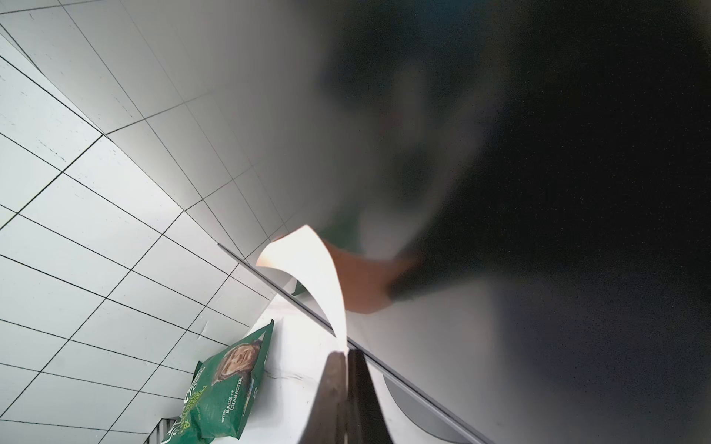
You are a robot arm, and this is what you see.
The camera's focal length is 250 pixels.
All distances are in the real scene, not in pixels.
The point at (99, 296) lies at a distance from the point at (330, 374) of about 62.6 centimeters.
Of the point at (330, 374) and the point at (84, 135), the camera is closer to the point at (330, 374).
The camera sees the point at (99, 296) at a depth of 48.1 centimeters.
Looking through the camera, the point at (297, 399) is about 42.2 centimeters away.
Measured from the camera, the point at (51, 181) is 41.2 centimeters away.
Measured from the camera, the farther of the point at (176, 237) and the point at (56, 110) is the point at (176, 237).
